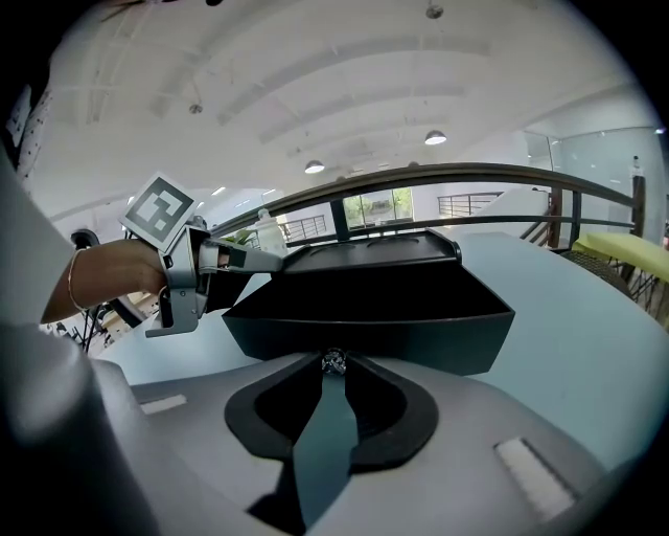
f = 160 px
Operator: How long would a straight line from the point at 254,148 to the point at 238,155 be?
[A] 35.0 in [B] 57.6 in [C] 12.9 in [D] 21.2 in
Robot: D
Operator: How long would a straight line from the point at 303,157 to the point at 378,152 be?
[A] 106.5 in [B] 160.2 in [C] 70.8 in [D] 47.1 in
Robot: A
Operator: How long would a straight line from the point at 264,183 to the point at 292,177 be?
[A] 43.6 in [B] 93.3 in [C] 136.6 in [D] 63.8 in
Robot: A
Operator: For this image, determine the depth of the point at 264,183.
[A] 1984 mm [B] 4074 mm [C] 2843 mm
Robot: B
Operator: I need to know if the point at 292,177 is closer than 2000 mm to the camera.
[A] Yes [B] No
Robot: B
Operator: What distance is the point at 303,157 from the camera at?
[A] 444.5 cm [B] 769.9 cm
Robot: A
